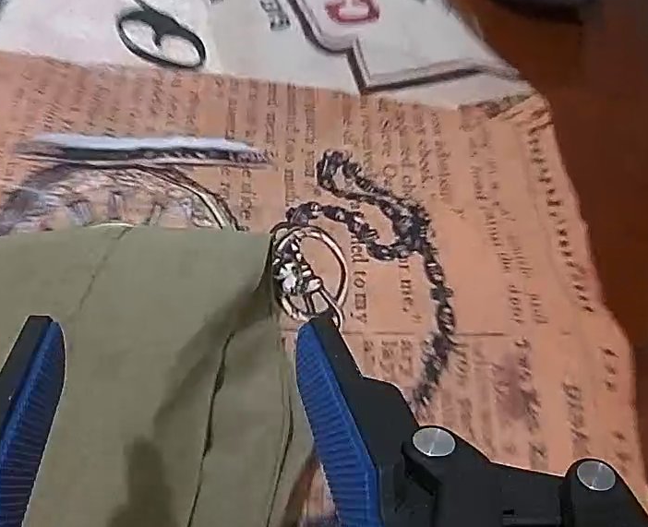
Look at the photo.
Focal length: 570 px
- The point at [364, 213] is how far from the camera?
Options: 14.1 centimetres | 29.5 centimetres
- 29.5 centimetres
- Which is the more faraway one, the point at [165, 461] or the point at [548, 406]?
Options: the point at [165, 461] | the point at [548, 406]
- the point at [548, 406]
- Please tell me the depth of the point at [185, 193] as seen from the camera.
Options: 13.4 centimetres | 28.1 centimetres
- 28.1 centimetres
- Now find how far the point at [213, 506] is from the point at [44, 409].
Options: 70.2 centimetres | 36.6 centimetres | 19.1 centimetres | 10.0 centimetres
- 10.0 centimetres
- Camera-to-point at [44, 409] range?
Options: 5.5 centimetres | 9.0 centimetres
- 9.0 centimetres
- If you stretched a string from the point at [364, 213] straight to the point at [165, 461], how long would it be?
Options: 35.2 centimetres | 16.8 centimetres | 73.7 centimetres | 8.0 centimetres
- 16.8 centimetres
- Guess how far the point at [213, 506] is from the lens.
Options: 8.0 centimetres | 17.3 centimetres
- 17.3 centimetres
